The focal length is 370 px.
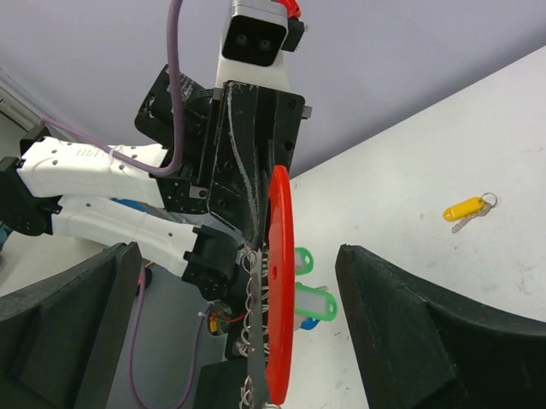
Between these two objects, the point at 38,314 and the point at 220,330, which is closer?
the point at 38,314

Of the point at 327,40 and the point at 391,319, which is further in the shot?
the point at 327,40

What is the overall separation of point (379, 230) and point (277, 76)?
32.3cm

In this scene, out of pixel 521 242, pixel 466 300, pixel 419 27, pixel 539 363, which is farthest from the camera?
pixel 419 27

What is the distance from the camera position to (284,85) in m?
0.29

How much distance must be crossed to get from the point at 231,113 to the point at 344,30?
0.41 metres

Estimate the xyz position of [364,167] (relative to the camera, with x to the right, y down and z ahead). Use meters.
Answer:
(0.157, -0.064, 0.655)

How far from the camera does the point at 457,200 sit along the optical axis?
0.49 meters

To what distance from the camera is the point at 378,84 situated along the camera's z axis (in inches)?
25.43

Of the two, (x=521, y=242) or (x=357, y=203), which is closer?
(x=521, y=242)

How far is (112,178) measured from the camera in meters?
0.41

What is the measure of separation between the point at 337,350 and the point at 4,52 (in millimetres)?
743

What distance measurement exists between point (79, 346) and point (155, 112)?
0.28 m

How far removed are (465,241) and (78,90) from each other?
2.241 ft

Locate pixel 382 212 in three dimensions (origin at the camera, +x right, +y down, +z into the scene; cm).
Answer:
(16.1, 1.1, 56.3)

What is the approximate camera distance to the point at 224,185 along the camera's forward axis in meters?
0.28

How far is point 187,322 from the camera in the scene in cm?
69.3

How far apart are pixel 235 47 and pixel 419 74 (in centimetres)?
45.7

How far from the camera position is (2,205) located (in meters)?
0.45

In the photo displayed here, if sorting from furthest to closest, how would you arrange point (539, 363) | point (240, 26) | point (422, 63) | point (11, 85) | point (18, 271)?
point (18, 271) → point (11, 85) → point (422, 63) → point (240, 26) → point (539, 363)

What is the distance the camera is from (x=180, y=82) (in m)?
0.34

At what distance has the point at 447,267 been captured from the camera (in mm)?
443

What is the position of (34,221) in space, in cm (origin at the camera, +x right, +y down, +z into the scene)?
(-31.7, 2.3, 46.8)
